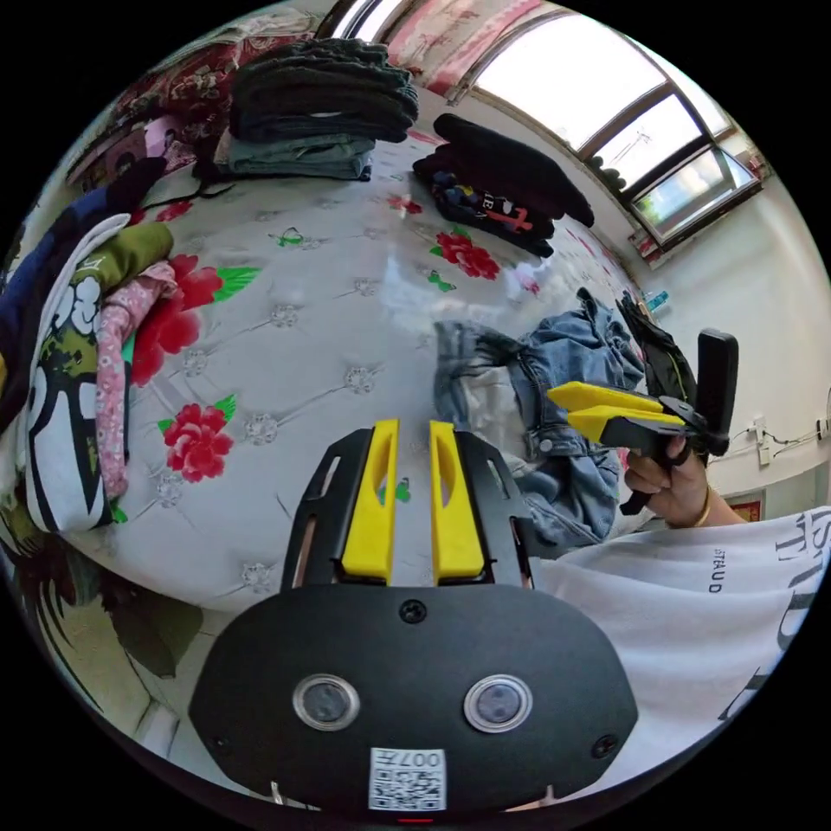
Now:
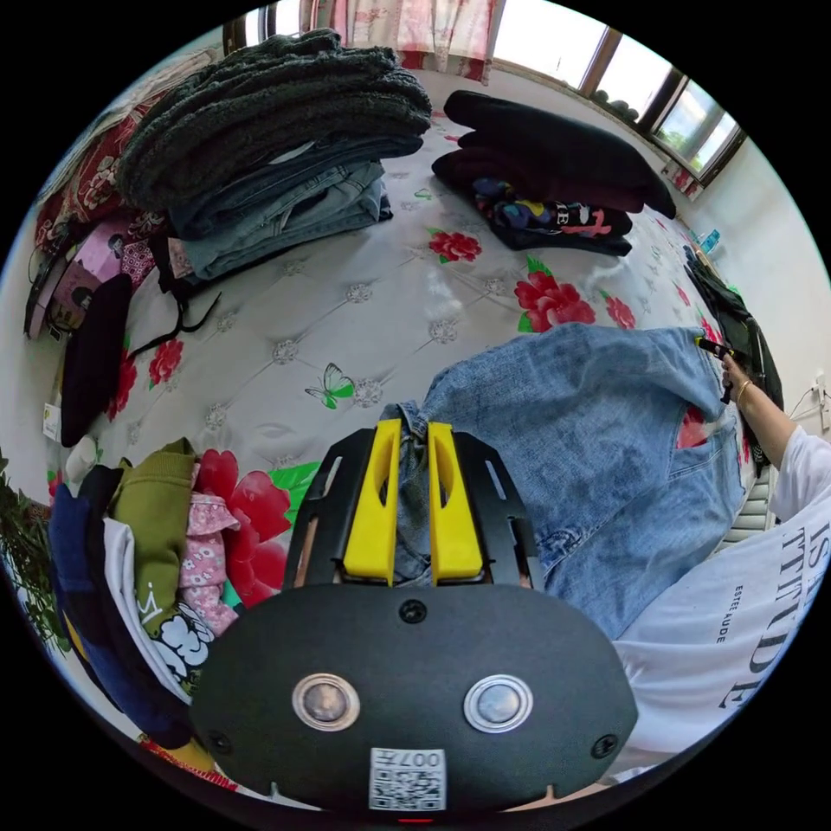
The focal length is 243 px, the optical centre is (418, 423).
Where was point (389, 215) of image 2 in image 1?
[367, 179]
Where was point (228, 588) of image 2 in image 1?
[128, 346]
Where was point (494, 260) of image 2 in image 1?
[428, 218]
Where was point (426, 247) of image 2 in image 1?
[384, 200]
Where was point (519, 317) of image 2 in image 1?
[432, 247]
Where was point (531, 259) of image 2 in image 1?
[458, 227]
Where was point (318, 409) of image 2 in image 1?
[271, 245]
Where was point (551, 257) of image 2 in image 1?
[476, 233]
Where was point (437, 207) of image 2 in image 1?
[403, 186]
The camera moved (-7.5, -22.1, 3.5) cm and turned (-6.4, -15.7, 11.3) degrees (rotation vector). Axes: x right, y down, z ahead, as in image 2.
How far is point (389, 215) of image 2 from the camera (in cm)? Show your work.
Match in image 1: (367, 179)
Lens distortion: too large to triangulate
Estimated depth ~ 30.0 cm
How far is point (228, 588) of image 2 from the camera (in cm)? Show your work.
Match in image 1: (128, 346)
Lens distortion: too large to triangulate
Estimated depth ~ 17.6 cm
